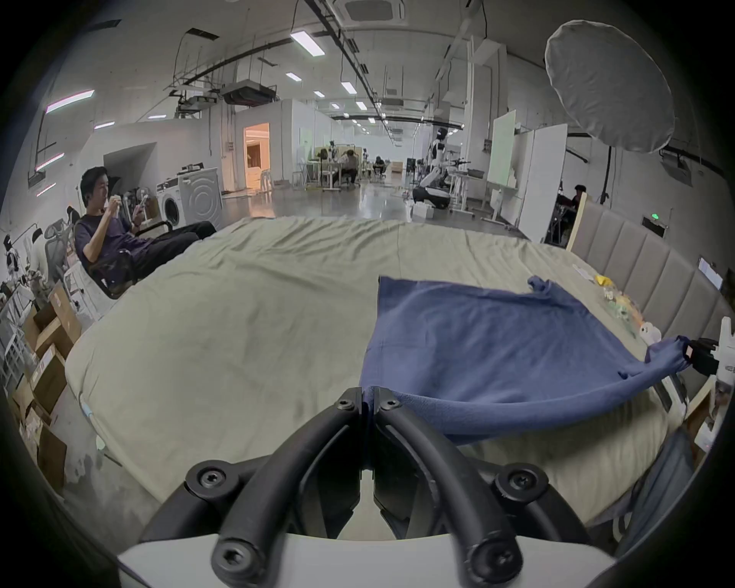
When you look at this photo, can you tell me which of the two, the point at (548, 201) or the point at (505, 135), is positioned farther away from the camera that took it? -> The point at (505, 135)
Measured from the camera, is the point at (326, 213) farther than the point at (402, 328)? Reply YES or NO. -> YES
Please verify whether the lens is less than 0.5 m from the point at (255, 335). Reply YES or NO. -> YES
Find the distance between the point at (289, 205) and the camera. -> 3.67 m
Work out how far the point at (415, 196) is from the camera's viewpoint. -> 3.66 m
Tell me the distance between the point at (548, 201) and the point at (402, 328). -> 3.04 m
